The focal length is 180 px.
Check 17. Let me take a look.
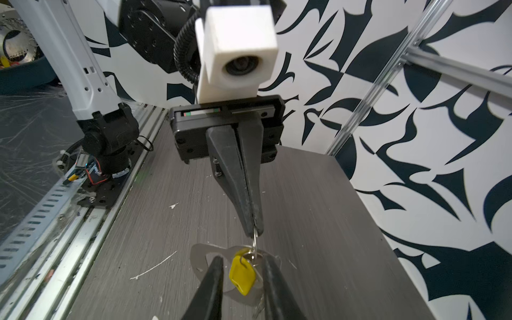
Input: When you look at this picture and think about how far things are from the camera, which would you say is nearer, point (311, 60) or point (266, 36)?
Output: Point (266, 36)
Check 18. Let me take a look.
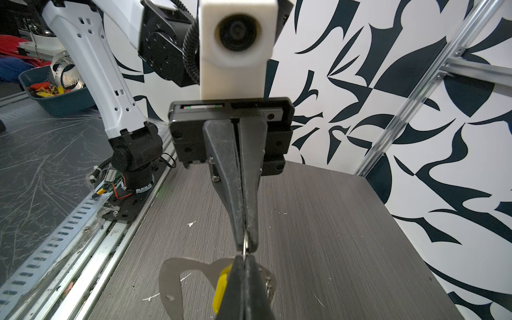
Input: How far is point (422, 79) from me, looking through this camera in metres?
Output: 0.571 m
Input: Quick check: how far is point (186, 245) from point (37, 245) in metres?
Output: 0.245 m
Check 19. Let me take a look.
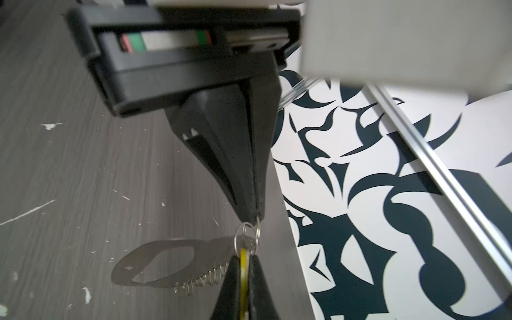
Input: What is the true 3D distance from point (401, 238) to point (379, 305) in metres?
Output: 0.166 m
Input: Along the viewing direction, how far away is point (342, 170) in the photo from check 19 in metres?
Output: 0.590 m
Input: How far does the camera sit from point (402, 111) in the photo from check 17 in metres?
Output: 0.581 m
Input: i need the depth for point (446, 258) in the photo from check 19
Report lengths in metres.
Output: 0.403 m
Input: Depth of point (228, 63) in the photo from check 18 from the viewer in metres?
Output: 0.096 m
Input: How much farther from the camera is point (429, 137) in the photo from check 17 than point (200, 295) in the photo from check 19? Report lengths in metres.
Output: 0.207 m
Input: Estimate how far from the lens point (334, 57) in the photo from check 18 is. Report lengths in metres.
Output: 0.555 m
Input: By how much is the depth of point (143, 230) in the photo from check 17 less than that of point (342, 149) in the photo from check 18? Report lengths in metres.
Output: 0.378 m
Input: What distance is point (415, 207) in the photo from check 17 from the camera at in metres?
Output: 0.506 m
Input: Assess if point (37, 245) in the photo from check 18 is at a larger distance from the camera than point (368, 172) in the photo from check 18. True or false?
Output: False
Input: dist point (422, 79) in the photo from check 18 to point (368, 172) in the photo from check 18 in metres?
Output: 0.340 m
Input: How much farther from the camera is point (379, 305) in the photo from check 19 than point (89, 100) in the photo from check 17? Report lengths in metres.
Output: 0.154 m
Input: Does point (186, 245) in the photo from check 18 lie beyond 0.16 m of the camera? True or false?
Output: True
